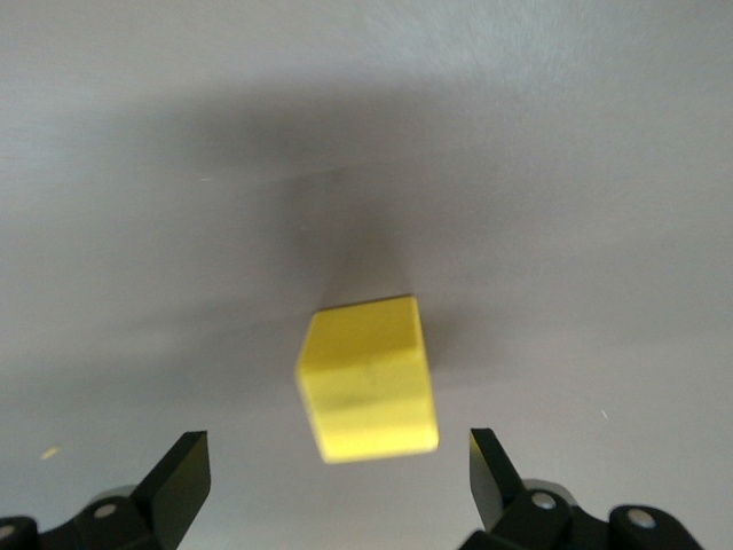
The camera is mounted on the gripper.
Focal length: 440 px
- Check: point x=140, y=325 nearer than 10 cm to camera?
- no
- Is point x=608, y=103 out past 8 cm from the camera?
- yes
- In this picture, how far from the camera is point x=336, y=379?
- 16.8 cm
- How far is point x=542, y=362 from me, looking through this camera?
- 21.7 cm
